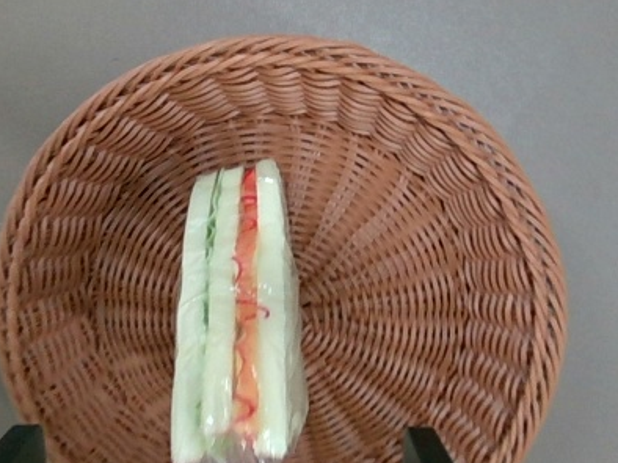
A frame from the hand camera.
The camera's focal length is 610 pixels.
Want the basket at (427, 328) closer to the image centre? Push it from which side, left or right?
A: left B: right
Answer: B
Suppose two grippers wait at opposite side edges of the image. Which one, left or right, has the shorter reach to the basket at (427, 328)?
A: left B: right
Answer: B
